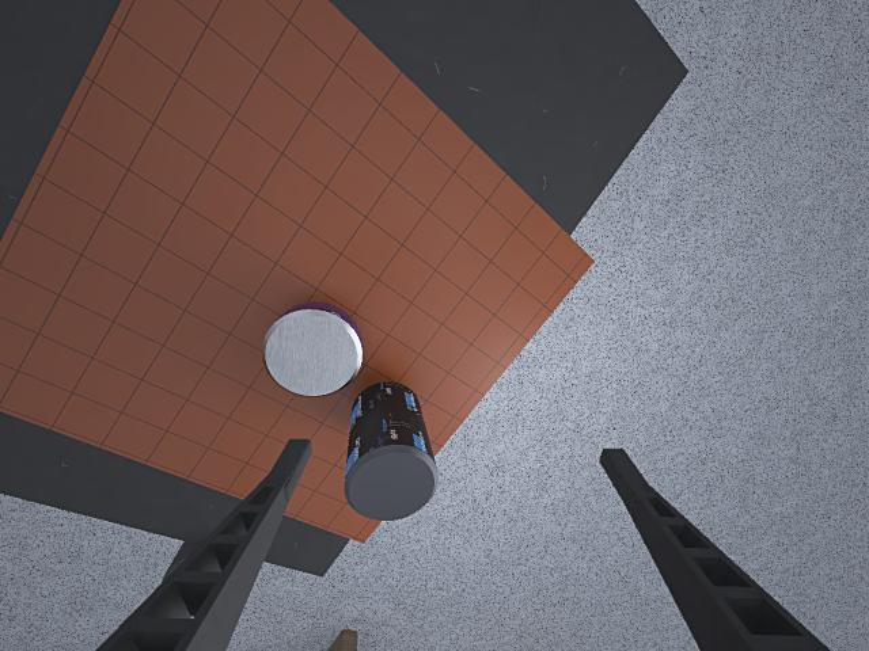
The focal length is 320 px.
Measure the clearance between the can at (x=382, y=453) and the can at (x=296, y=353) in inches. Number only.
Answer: 1.0
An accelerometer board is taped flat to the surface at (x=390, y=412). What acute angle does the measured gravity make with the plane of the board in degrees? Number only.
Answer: 0
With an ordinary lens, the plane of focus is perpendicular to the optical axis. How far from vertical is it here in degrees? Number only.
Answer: 69
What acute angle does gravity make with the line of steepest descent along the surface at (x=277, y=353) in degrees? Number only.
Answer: 90
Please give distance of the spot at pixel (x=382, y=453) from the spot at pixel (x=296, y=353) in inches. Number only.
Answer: 4.5
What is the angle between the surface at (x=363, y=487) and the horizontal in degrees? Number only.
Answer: 0
